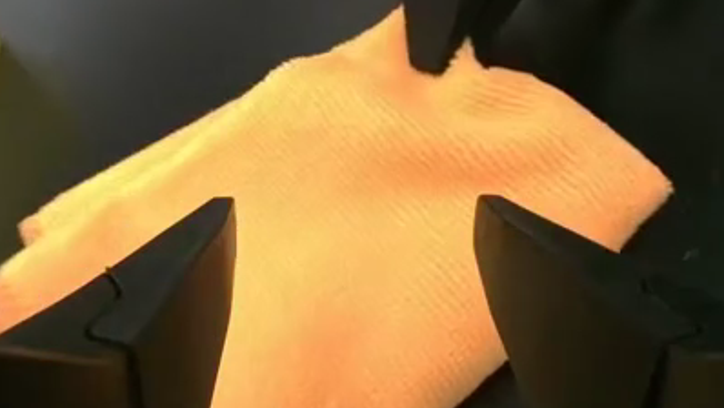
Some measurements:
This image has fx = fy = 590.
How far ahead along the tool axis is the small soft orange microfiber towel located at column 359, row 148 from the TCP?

around 43 millimetres

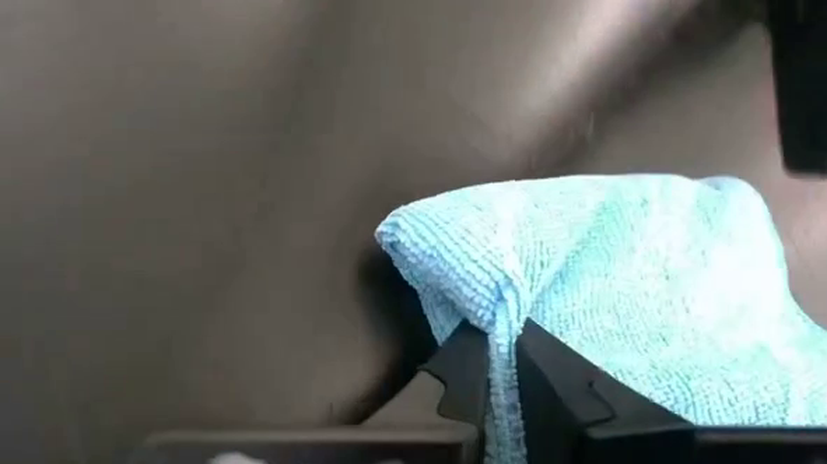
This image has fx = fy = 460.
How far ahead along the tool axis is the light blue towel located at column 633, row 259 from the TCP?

around 32 millimetres

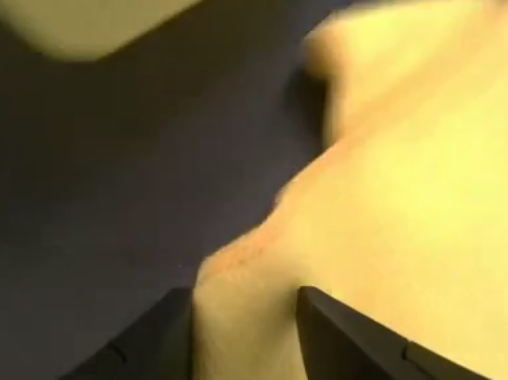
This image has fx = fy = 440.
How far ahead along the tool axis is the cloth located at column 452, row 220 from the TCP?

around 47 millimetres

